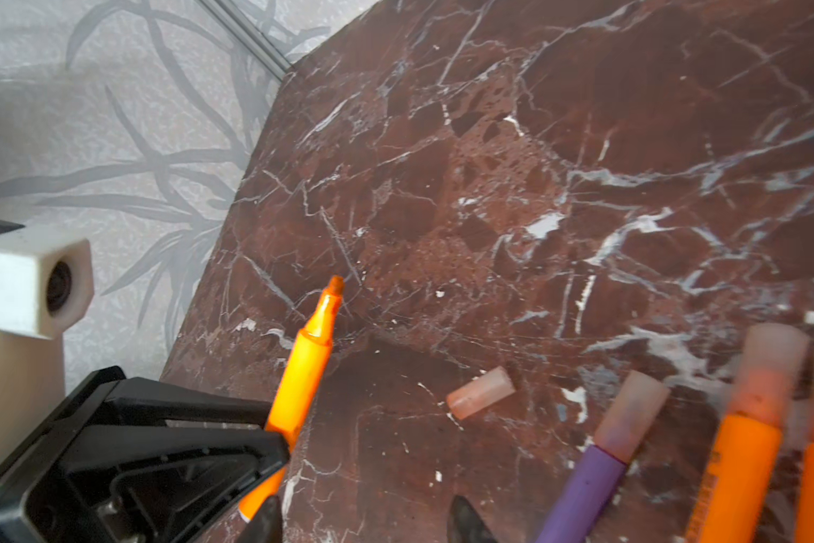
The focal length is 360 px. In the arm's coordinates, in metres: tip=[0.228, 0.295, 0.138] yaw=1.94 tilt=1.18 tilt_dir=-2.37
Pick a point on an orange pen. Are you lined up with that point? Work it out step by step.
Orange pen: pixel (744, 451)
Where the gripper would land if lowered vertically: (535, 524)
Error right in the image: about 0.084 m
Error up in the image: about 0.019 m
Image right, in the arm's axes = (cos(yaw), sin(yaw)) = (cos(1.94), sin(1.94)) = (-0.361, 0.933)
Image up, in the arm's axes = (-sin(yaw), cos(yaw)) = (-0.933, -0.361)
Move = error right * image right + error up * image up = 0.084 * (-0.361, 0.933) + 0.019 * (-0.933, -0.361) = (-0.048, 0.072) m
Goal = tip + move = (0.228, 0.295) + (-0.048, 0.072) = (0.180, 0.367) m
Length of the move = sqrt((-0.048)^2 + 0.072^2) = 0.087 m
Lined up (within 0.02 m)? 0.087 >= 0.02, so no
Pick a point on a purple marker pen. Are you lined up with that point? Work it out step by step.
Purple marker pen: pixel (631, 415)
Where the gripper would land if lowered vertically: (535, 524)
Error right in the image: about 0.055 m
Error up in the image: about 0.038 m
Image right, in the arm's axes = (cos(yaw), sin(yaw)) = (cos(1.94), sin(1.94)) = (-0.361, 0.933)
Image up, in the arm's axes = (-sin(yaw), cos(yaw)) = (-0.933, -0.361)
Move = error right * image right + error up * image up = 0.055 * (-0.361, 0.933) + 0.038 * (-0.933, -0.361) = (-0.055, 0.038) m
Goal = tip + move = (0.228, 0.295) + (-0.055, 0.038) = (0.173, 0.333) m
Length of the move = sqrt((-0.055)^2 + 0.038^2) = 0.067 m
Lined up (within 0.02 m)? 0.067 >= 0.02, so no
